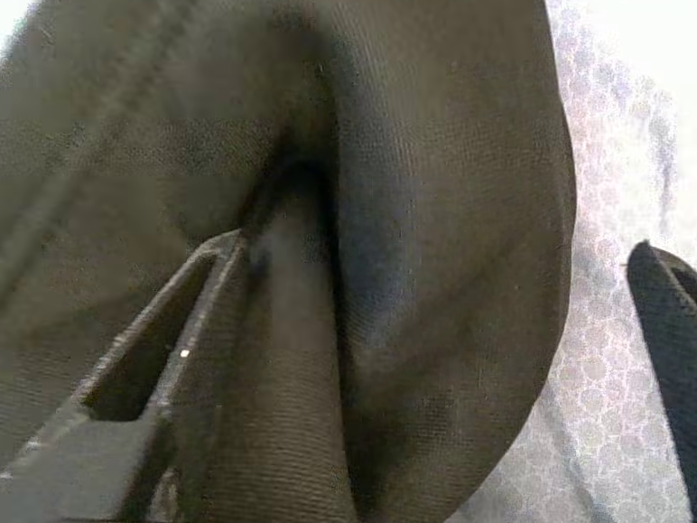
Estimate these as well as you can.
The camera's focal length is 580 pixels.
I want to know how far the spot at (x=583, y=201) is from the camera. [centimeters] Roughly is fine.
approx. 17cm
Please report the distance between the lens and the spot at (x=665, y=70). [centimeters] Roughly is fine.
approx. 18cm
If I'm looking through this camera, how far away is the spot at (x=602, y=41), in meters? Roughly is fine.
approx. 0.18m
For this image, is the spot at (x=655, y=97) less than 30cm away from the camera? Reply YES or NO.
YES
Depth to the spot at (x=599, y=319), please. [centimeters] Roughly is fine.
approx. 16cm
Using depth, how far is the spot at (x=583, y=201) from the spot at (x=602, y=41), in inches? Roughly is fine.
approx. 2in
